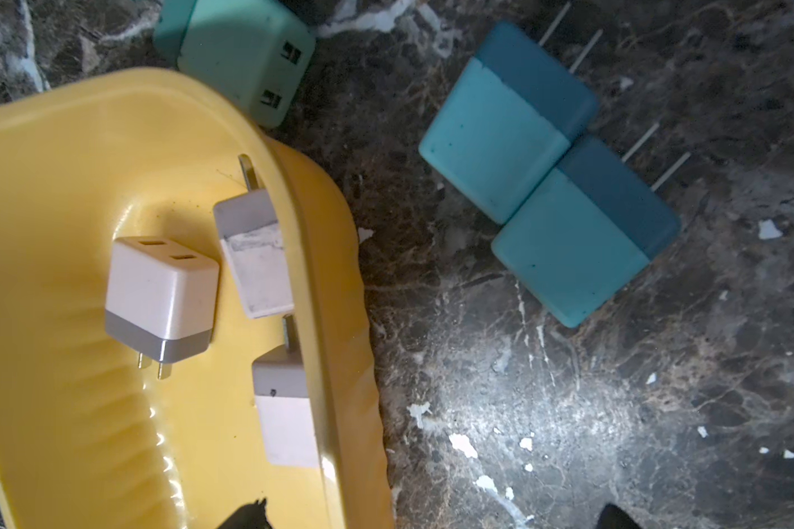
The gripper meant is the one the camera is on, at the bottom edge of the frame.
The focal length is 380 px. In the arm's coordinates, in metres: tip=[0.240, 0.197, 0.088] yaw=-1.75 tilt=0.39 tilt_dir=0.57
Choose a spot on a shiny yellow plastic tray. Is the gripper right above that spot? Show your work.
Shiny yellow plastic tray: pixel (125, 458)
Where the gripper would land: (475, 392)
Error right in the image ≈ -0.187 m
Error up in the image ≈ -0.049 m
Image right, in the arm's axes = (cos(yaw), sin(yaw)) = (cos(-1.75), sin(-1.75)) = (-0.178, -0.984)
Image up, in the arm's axes = (-sin(yaw), cos(yaw)) = (0.984, -0.178)
Move = error right · image right + error up · image up = -0.187 · (-0.178, -0.984) + (-0.049) · (0.984, -0.178) = (-0.015, 0.193) m
New position = tip + move = (0.240, 0.197) + (-0.015, 0.193) = (0.225, 0.390) m
Distance to move = √((-0.015)² + 0.193²) = 0.194 m
Lined up (within 0.02 m)? 0.194 ≥ 0.02, so no
